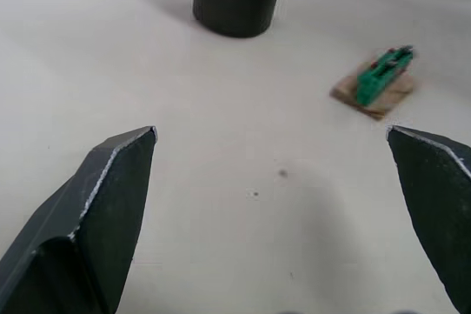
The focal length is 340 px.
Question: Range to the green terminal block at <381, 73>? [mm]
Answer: about 178 millimeters

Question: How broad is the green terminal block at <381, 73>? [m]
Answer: about 0.014 meters

